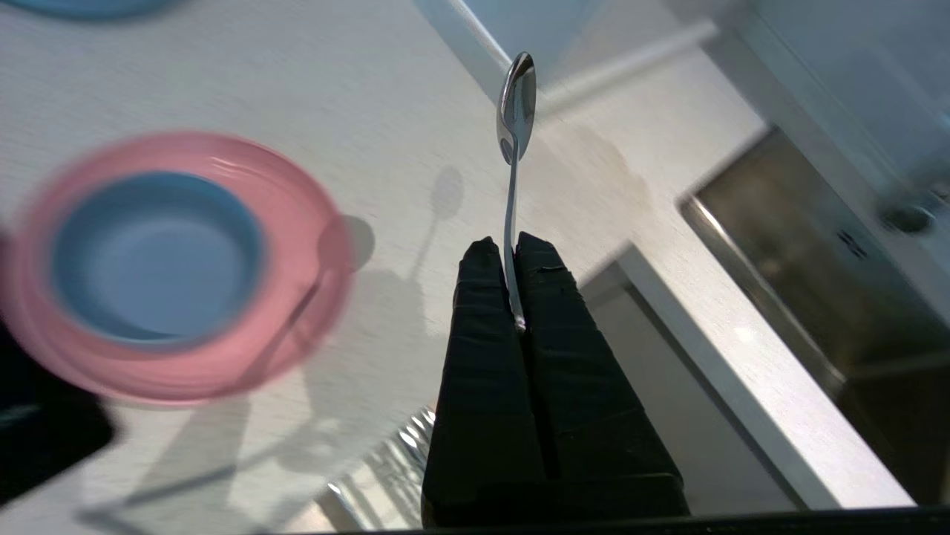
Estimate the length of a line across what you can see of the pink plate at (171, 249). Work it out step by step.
Actual size ≈ 19.4 cm
Opposite edges: (147, 136), (205, 400)
Size in pixels = √((205 - 147)² + (400 - 136)²) = 270 px
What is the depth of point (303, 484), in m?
0.316
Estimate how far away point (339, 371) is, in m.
0.350
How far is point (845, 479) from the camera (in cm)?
52.4
